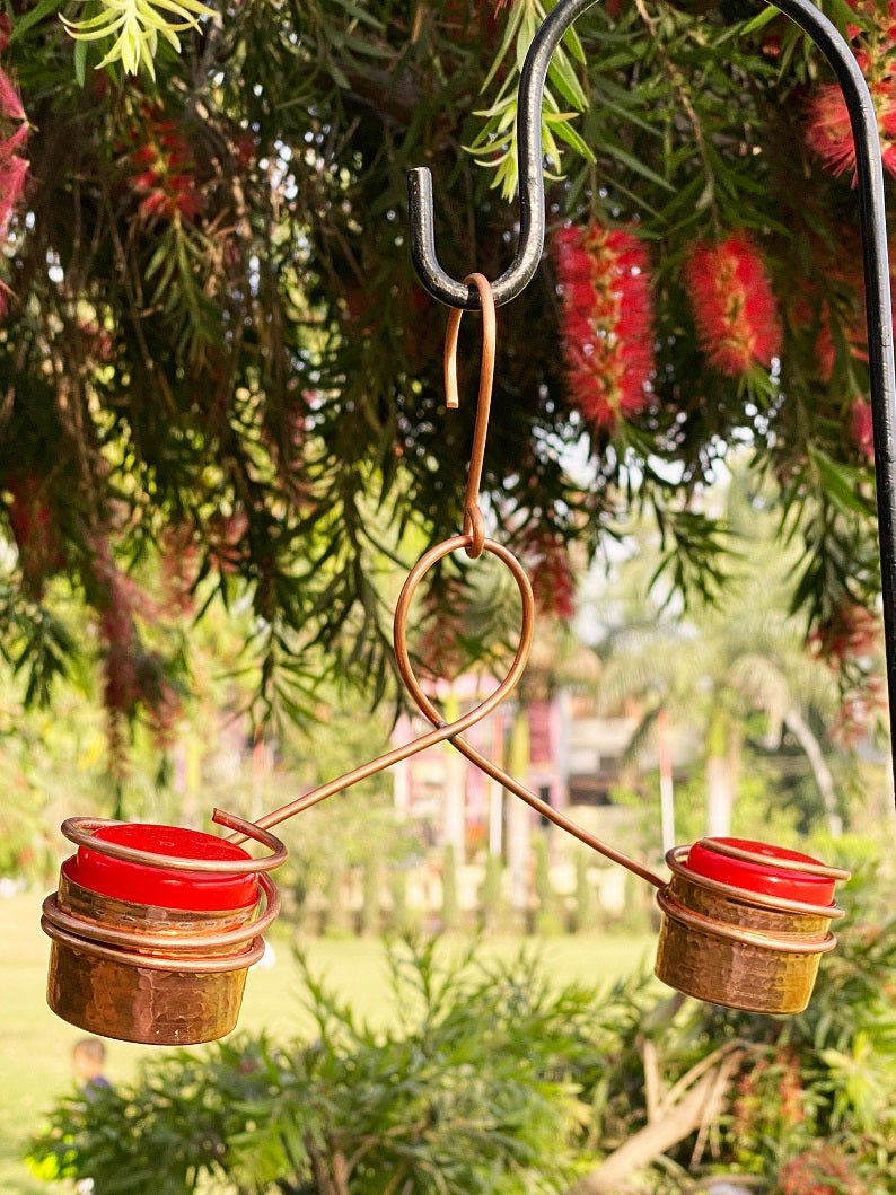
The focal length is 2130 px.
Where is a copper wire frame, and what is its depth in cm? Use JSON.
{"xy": [453, 734], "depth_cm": 59.9}
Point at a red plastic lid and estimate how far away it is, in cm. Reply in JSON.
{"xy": [165, 878], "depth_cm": 53.8}
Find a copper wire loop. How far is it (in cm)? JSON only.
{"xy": [483, 403], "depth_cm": 55.8}
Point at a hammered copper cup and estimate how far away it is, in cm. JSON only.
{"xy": [155, 937], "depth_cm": 54.3}
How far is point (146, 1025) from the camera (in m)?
0.548
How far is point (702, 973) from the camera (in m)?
0.636
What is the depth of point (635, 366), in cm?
81.0
